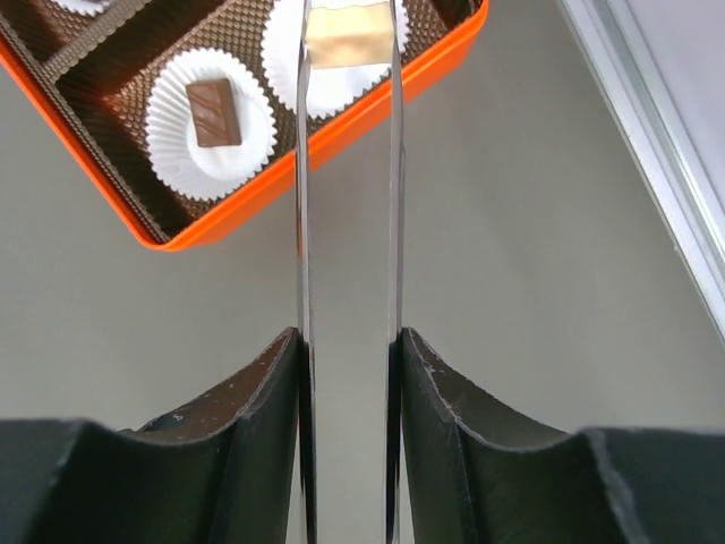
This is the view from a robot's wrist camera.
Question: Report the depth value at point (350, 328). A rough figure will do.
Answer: 28 cm

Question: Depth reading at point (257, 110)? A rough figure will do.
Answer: 23 cm

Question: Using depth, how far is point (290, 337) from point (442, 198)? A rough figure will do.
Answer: 16 cm

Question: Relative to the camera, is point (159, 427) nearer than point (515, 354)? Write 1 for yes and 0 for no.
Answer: 1

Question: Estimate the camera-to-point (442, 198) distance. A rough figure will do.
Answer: 26 cm

